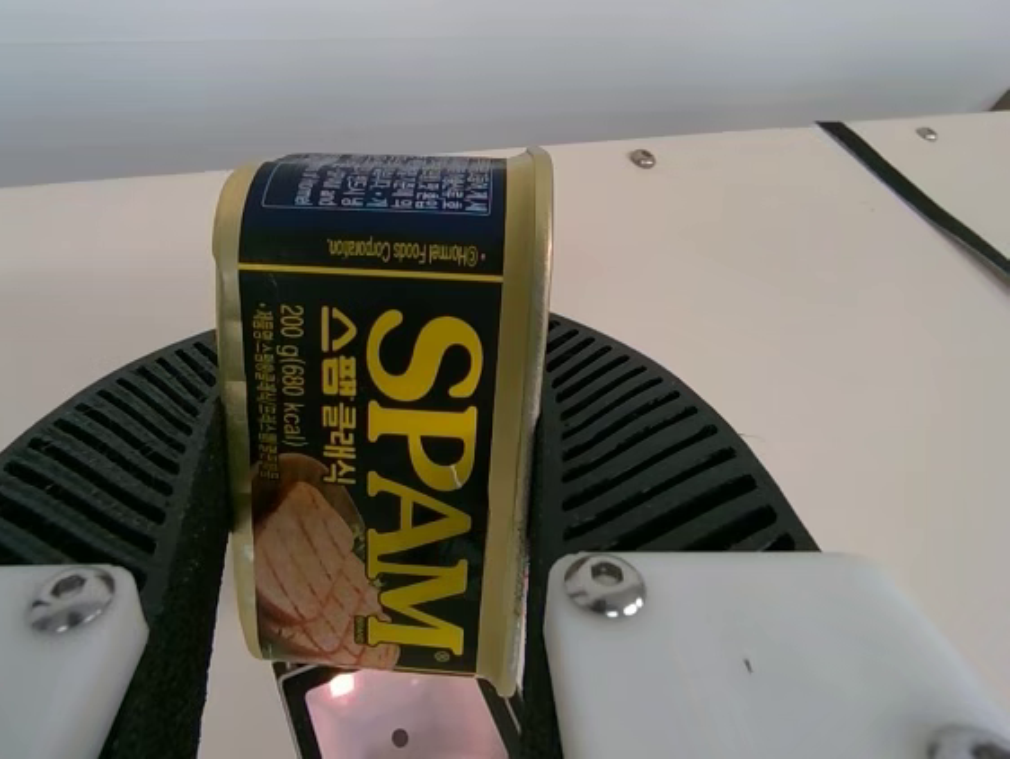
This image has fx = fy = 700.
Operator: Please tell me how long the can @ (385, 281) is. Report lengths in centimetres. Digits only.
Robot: 8.2
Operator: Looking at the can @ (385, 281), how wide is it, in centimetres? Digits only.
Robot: 4.6
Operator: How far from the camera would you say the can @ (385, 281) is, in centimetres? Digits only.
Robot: 9.7
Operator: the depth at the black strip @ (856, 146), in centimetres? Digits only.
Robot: 43.5
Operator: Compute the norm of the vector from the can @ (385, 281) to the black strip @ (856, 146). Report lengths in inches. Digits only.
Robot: 17.5
